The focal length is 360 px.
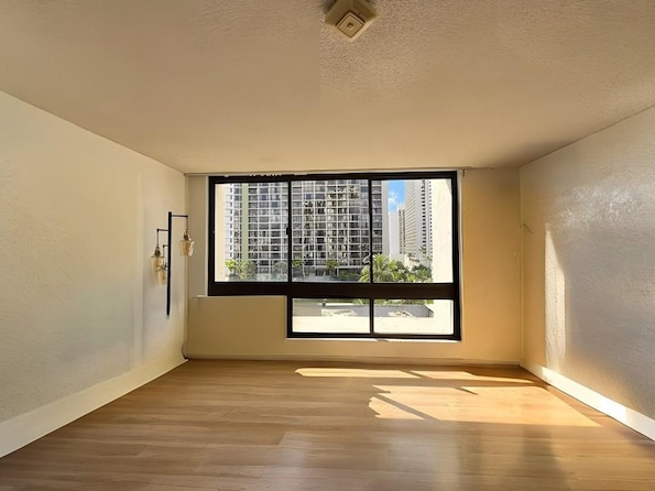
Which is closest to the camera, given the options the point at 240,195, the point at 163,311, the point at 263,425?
the point at 263,425

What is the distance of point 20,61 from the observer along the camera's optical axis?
1.83 m

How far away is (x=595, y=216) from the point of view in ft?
10.1

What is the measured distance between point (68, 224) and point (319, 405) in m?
2.49

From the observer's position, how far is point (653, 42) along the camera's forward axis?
5.76 feet

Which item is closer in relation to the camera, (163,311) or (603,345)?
(603,345)

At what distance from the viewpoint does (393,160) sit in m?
3.92

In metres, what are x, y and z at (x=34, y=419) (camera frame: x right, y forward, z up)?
(-2.01, 2.48, -1.20)

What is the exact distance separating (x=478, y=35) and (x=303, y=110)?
1.21m

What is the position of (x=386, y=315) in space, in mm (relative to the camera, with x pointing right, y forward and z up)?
(756, 4679, -890)

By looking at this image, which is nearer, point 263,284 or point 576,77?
point 576,77

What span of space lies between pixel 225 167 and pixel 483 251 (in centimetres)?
326

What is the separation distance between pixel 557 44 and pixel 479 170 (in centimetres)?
281

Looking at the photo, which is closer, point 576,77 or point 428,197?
point 576,77

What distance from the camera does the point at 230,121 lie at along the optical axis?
2.72 metres

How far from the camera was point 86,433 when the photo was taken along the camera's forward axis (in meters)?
2.60

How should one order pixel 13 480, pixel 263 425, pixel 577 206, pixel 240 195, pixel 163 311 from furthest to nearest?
pixel 240 195 → pixel 163 311 → pixel 577 206 → pixel 263 425 → pixel 13 480

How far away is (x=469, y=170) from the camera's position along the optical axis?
4452 mm

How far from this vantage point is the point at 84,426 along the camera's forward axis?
2706 millimetres

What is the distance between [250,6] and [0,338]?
2.45 meters

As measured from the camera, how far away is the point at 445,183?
4.68 meters

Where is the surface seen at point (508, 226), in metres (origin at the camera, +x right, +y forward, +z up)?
(2.18, 4.44, 0.23)

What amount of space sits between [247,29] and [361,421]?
8.85 feet
